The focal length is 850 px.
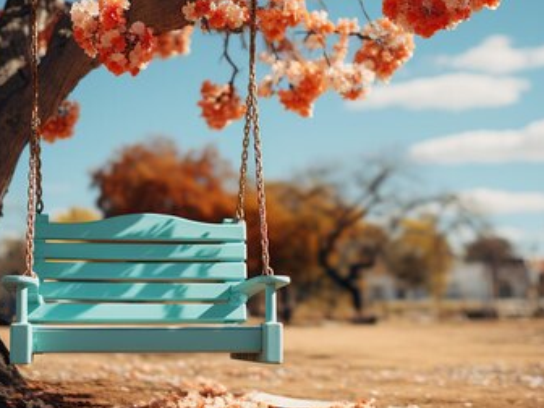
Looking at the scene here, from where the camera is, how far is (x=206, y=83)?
8881 millimetres

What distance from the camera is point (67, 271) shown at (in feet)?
18.5

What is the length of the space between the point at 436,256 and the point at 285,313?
47.3 ft

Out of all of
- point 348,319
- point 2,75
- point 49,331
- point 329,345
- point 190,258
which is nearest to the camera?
point 49,331

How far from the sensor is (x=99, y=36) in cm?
626

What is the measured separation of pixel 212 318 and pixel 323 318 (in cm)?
3218

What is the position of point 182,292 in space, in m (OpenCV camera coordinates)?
(-0.61, 0.60, 5.80)

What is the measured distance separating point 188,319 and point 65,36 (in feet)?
9.76

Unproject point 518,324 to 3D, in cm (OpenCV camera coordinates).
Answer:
(1030, 503, 3584)

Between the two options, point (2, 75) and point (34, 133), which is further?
point (2, 75)

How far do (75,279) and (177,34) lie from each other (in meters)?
4.79

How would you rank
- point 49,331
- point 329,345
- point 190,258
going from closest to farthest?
point 49,331 → point 190,258 → point 329,345

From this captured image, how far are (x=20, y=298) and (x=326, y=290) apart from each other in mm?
38971

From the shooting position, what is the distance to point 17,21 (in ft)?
26.0

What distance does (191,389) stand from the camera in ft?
25.3

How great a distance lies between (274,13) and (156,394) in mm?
3571

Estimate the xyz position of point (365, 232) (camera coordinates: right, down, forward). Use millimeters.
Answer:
(4323, 1311, 39630)

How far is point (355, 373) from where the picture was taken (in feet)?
39.9

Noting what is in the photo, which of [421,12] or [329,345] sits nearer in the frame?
[421,12]

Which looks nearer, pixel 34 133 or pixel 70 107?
pixel 34 133

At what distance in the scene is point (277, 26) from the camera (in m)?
7.68

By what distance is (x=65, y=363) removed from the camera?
35.6ft

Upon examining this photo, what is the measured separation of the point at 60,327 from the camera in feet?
15.6
